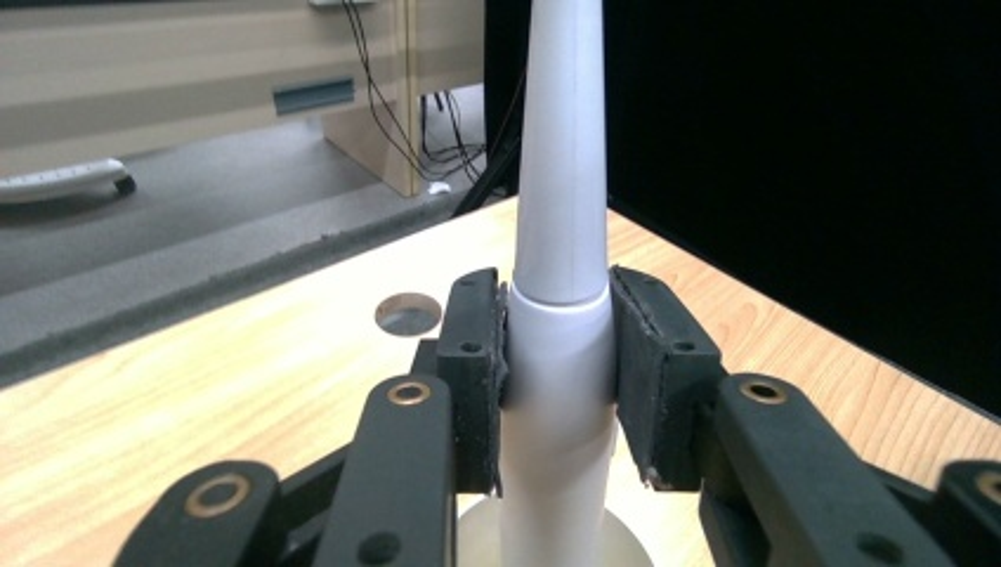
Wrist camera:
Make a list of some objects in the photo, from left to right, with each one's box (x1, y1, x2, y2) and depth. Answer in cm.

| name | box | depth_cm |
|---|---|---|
| white power strip | [0, 158, 135, 203] | 142.3 |
| black cable | [345, 0, 482, 182] | 175.5 |
| black cable | [420, 92, 486, 168] | 184.6 |
| black cable | [446, 92, 482, 182] | 181.0 |
| black monitor | [604, 0, 1001, 416] | 68.1 |

